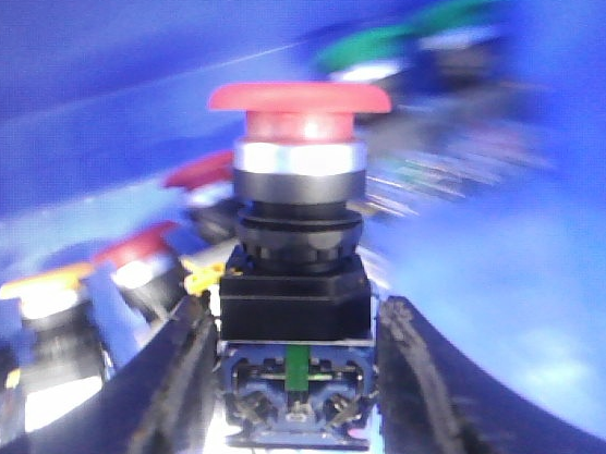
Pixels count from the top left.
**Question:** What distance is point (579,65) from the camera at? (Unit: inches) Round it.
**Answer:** 8

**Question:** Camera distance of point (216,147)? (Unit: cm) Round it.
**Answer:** 26

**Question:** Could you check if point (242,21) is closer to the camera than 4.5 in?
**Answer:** nope

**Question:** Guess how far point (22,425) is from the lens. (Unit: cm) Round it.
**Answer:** 24

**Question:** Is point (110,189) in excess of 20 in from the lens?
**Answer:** nope

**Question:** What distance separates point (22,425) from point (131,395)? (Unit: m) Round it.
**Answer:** 0.21

